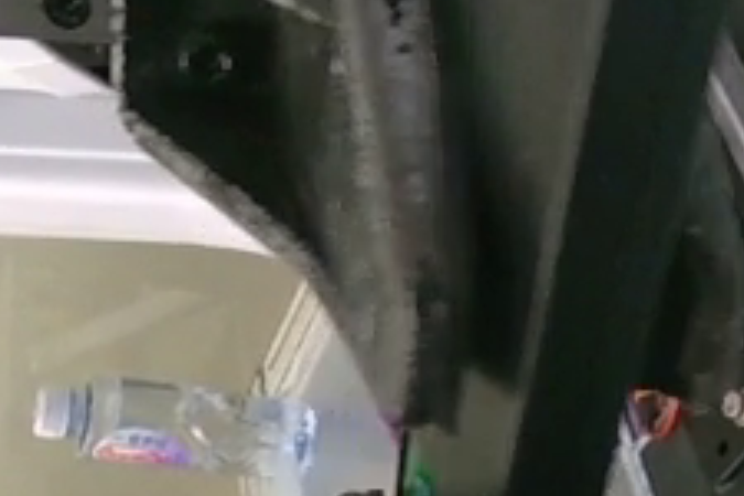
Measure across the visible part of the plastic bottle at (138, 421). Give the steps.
Physical size: about 18.9 cm
Opposite edges: (38, 412), (311, 439)
Size in the image = sqrt((311 - 38)^2 + (439 - 412)^2) = 274 px
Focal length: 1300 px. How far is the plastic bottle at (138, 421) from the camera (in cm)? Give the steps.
Depth = focal length * physical size / size in the image = 1300 * 18.9 / 274 = 89.7 cm
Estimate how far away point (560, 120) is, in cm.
8.6
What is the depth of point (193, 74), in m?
0.148
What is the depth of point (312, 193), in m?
0.124
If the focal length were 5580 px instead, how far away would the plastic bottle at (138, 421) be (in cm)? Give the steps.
Depth = focal length * physical size / size in the image = 5580 * 18.9 / 274 = 384.9 cm
